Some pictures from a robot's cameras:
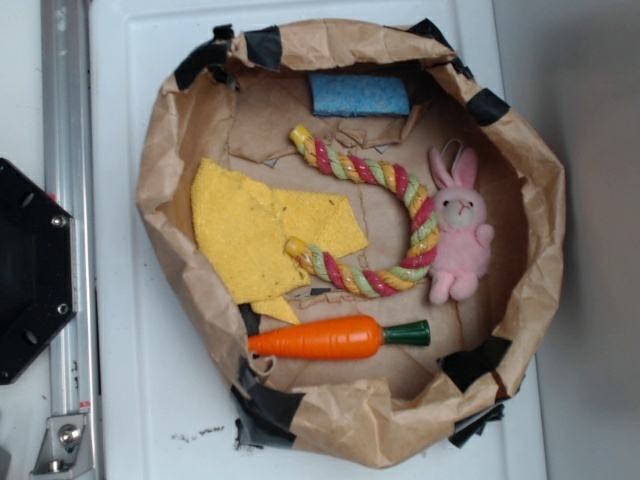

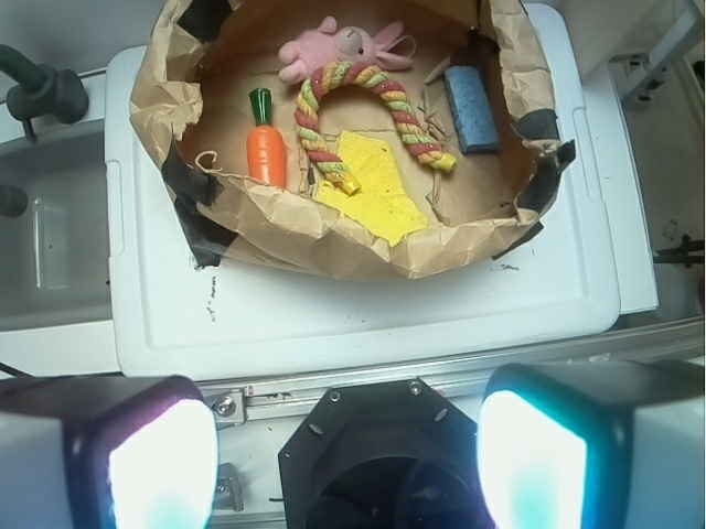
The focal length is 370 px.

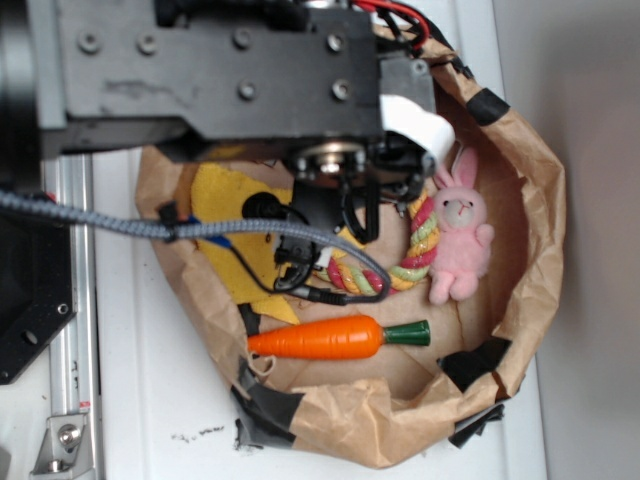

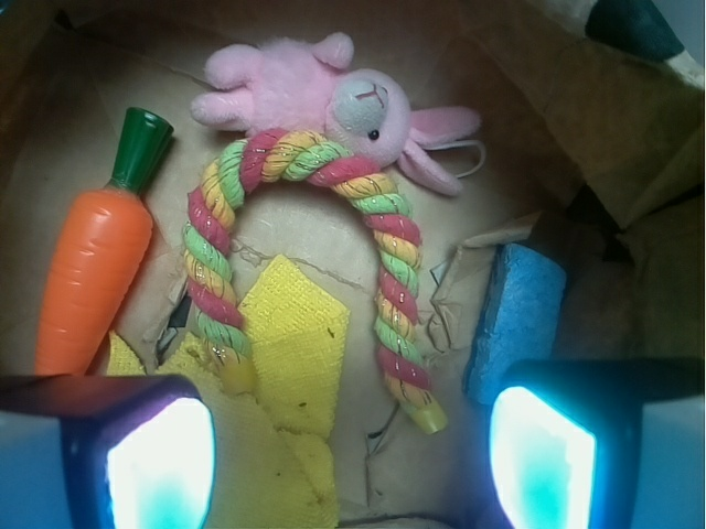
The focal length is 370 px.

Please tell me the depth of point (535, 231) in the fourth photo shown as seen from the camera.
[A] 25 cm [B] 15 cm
[B]
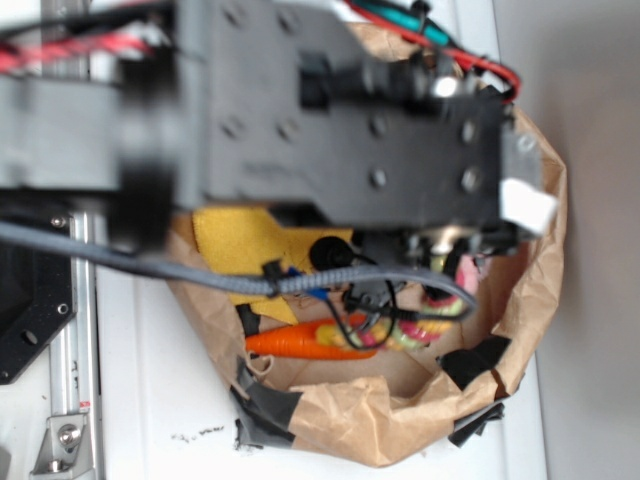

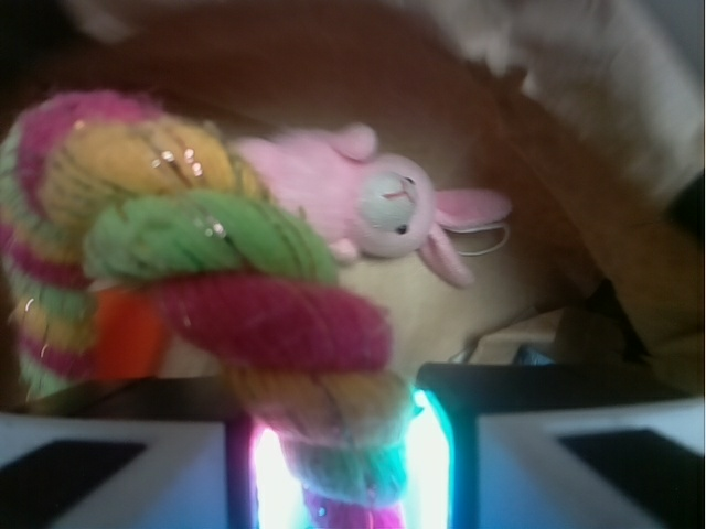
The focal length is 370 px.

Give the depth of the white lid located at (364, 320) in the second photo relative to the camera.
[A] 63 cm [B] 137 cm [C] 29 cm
[C]
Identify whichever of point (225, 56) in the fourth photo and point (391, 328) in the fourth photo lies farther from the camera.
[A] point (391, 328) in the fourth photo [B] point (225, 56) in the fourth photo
[A]
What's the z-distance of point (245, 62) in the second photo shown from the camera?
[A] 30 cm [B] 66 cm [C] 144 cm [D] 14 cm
[A]
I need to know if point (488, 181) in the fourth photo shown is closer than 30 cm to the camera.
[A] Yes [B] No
[A]
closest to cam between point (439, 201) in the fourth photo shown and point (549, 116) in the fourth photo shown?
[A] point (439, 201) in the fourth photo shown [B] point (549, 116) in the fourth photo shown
[B]
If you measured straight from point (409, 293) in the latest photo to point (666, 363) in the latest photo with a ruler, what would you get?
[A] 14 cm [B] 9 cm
[B]
